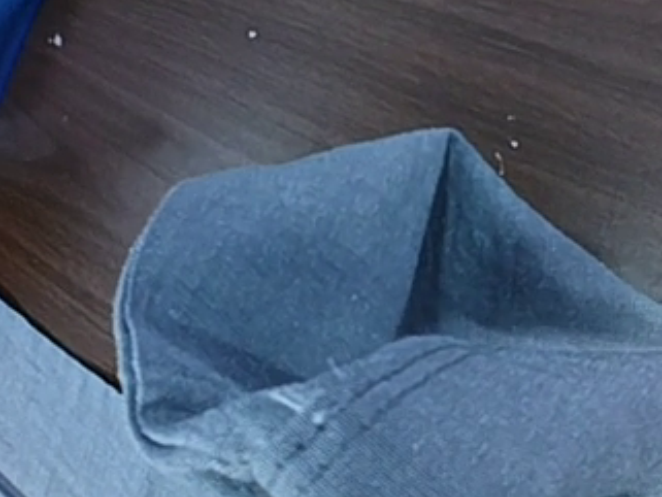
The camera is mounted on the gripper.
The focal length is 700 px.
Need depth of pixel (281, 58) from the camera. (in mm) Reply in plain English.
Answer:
The distance from the camera to pixel (281, 58) is 328mm.
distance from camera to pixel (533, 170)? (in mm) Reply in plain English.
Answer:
Measured from the camera, pixel (533, 170) is 276mm away.
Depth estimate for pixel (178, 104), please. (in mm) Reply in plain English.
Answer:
The distance from the camera to pixel (178, 104) is 346mm.
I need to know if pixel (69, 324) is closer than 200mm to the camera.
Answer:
no
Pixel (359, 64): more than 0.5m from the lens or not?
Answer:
no
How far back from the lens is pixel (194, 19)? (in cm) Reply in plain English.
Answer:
The distance between the lens and pixel (194, 19) is 35.2cm.
